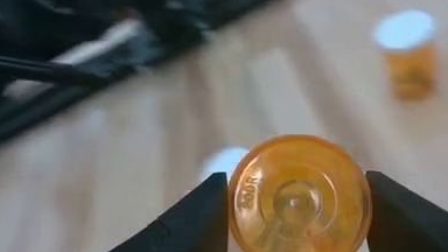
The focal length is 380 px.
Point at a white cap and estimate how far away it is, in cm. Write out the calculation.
Pixel: (405, 30)
Edges: (377, 42), (432, 20)
Size in pixels = sqrt((432 - 377)^2 + (42 - 20)^2) = 59 px
Physical size ≈ 4.4 cm
Depth = focal length * physical size / size in pixels = 380 * 4.4 / 59 = 28.3 cm
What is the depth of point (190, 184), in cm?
37.9
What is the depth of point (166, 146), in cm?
43.1
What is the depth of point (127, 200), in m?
0.40
